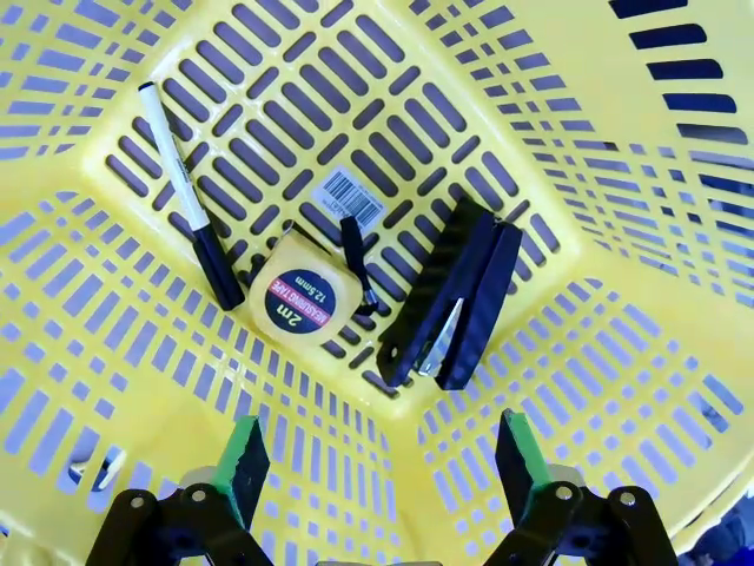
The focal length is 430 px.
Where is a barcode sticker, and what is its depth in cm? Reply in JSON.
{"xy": [342, 195], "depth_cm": 23.8}
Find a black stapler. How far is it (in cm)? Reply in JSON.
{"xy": [438, 336], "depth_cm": 25.4}
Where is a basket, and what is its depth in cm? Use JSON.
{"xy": [593, 120], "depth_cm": 15.8}
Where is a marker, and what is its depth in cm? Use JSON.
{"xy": [207, 248], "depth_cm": 22.6}
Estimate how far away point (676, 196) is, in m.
0.147
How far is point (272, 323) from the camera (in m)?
0.238
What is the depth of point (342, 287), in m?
0.236
